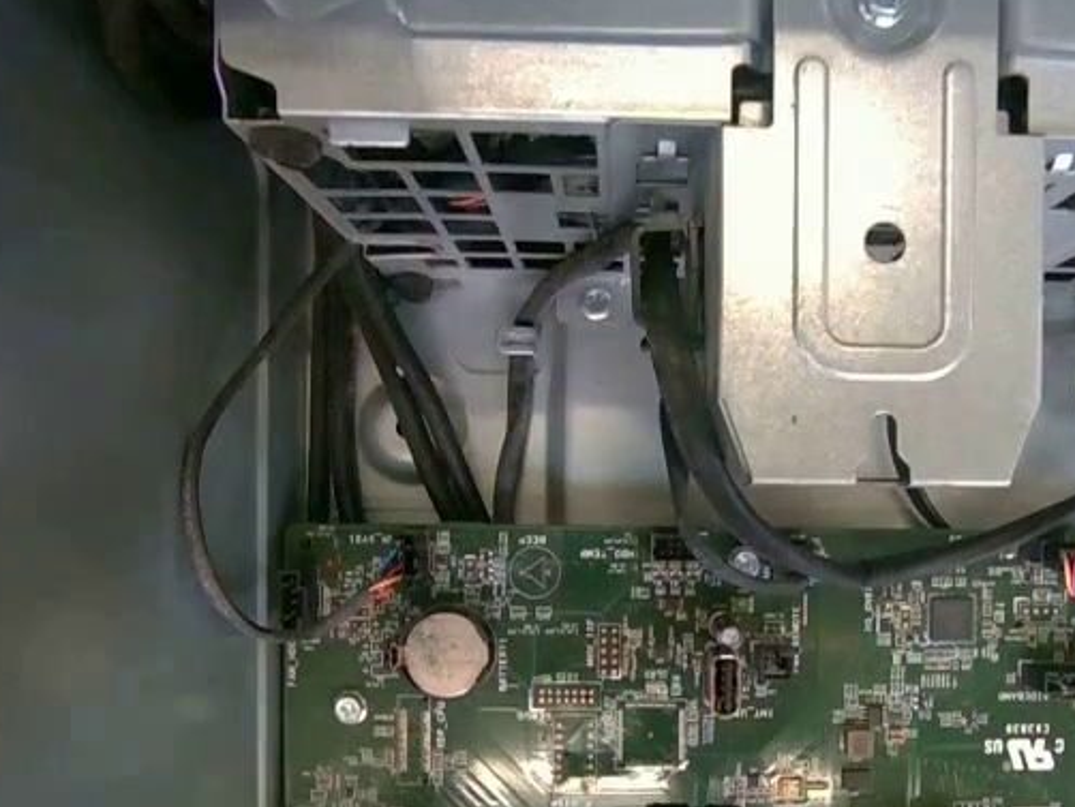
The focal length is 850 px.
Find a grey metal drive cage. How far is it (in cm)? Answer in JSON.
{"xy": [881, 247], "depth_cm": 12.6}
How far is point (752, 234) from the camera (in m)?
0.123
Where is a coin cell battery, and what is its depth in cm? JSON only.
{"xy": [446, 653], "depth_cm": 19.8}
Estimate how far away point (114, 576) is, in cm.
13.9
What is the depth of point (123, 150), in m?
0.140
